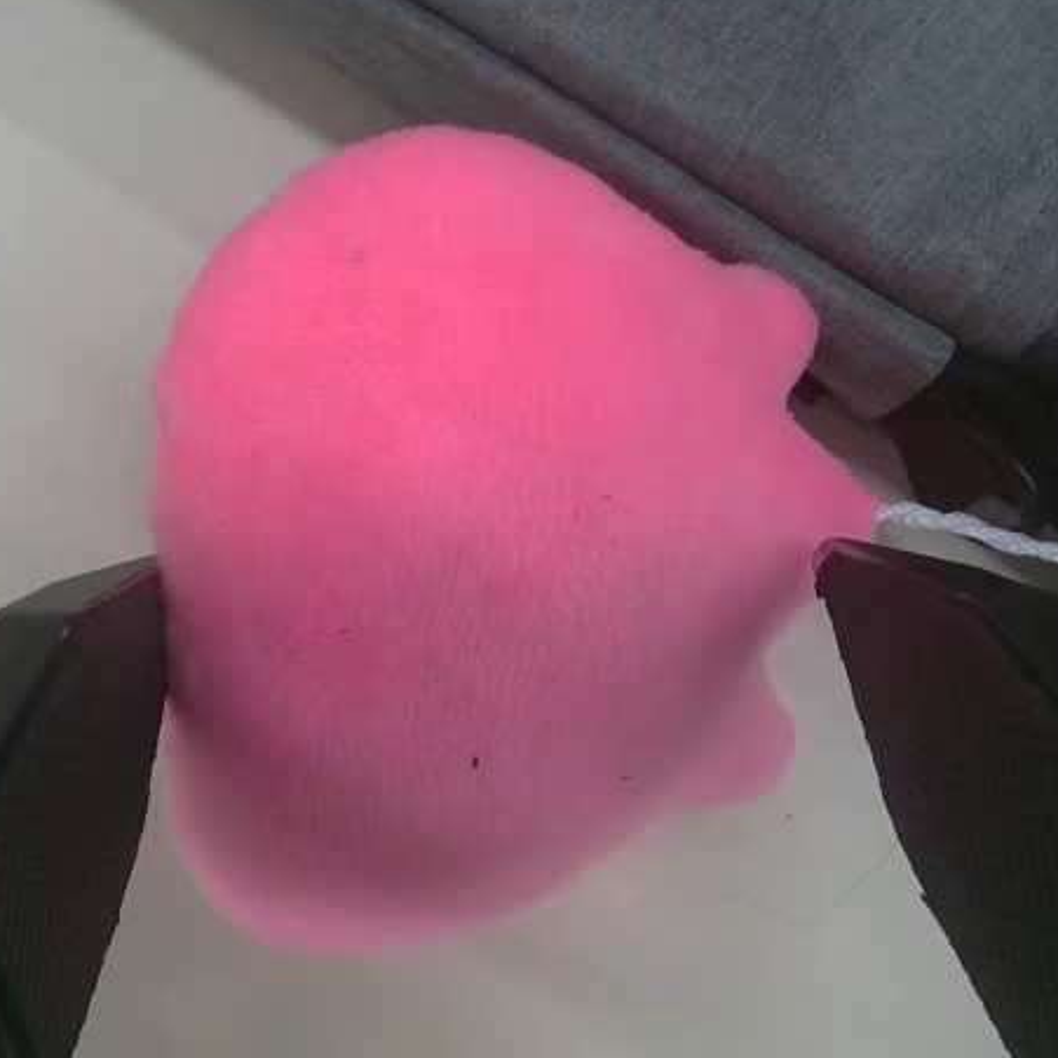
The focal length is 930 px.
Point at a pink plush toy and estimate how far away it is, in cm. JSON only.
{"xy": [496, 505], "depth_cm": 8.3}
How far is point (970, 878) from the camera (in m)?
0.07
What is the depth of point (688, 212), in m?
0.13
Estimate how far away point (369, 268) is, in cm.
8.9
